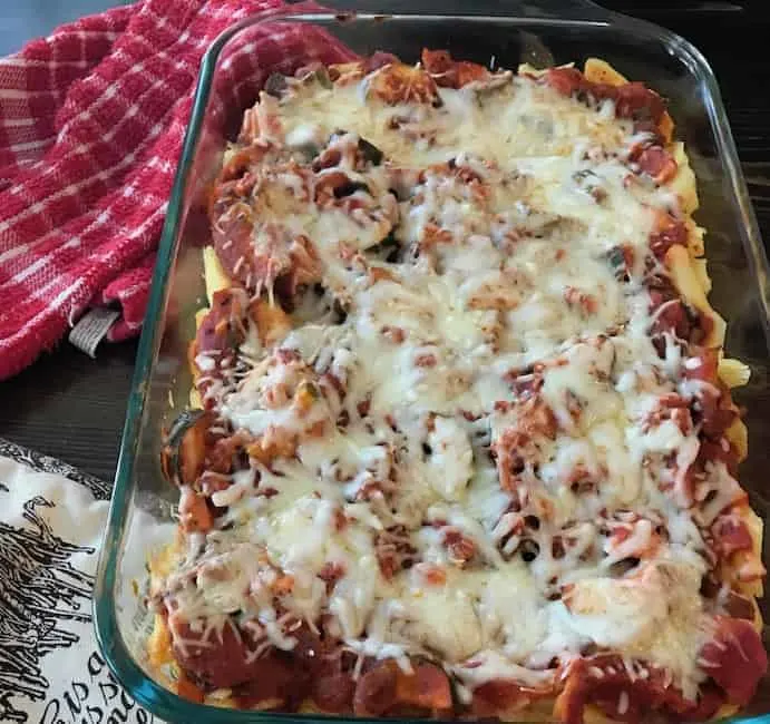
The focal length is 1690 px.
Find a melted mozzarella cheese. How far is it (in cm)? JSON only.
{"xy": [467, 399], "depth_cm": 66.9}
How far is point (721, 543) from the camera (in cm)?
63.9
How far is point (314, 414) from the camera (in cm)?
64.2
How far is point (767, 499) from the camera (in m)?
0.68
